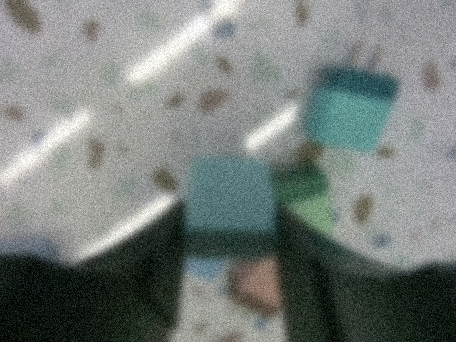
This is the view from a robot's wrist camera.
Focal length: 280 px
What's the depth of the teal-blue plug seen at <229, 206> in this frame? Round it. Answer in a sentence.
I'd say 13 cm.
